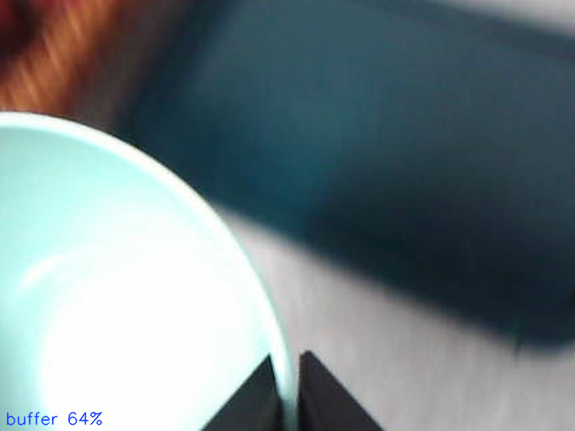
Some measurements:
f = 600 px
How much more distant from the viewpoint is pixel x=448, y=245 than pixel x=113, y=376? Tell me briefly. by 11.9 centimeters
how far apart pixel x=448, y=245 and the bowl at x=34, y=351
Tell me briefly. About 18.8 centimeters apart.
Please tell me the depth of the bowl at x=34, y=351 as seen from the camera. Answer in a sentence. That's 16.9 centimeters.
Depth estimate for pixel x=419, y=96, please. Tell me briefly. Roughly 30.8 centimeters from the viewpoint.
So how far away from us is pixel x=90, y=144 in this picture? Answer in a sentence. The camera is 12.4 centimeters from pixel x=90, y=144.
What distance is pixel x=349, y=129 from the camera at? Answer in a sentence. I'd estimate 31.1 centimeters.
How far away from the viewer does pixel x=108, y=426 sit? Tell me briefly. Estimated at 16.4 centimeters.
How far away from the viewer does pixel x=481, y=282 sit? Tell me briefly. 27.7 centimeters from the camera.
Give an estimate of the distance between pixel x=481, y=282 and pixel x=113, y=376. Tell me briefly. Somewhere around 17.6 centimeters.
